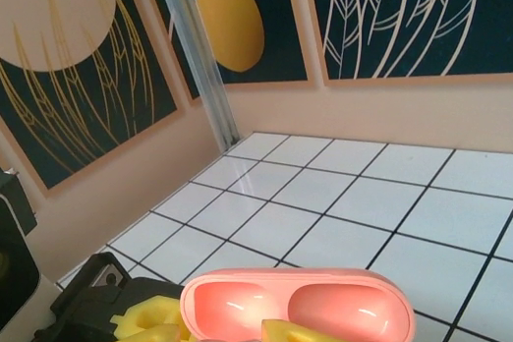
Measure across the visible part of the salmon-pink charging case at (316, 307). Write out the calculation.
True size ≈ 5.9 cm
Endpoints: (181, 296), (414, 316)
Size in pixels = √((414 - 181)² + (316 - 296)²) = 234 px
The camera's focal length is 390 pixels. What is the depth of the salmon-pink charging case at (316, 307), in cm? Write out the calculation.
Depth = focal length · true size / size in pixels = 390 · 5.9 / 234 = 9.8 cm
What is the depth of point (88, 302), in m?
0.145
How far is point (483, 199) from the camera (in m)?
0.461
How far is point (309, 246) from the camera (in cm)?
49.9
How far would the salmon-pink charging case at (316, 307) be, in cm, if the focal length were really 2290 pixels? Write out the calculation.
Depth = focal length · true size / size in pixels = 2290 · 5.9 / 234 = 57.7 cm
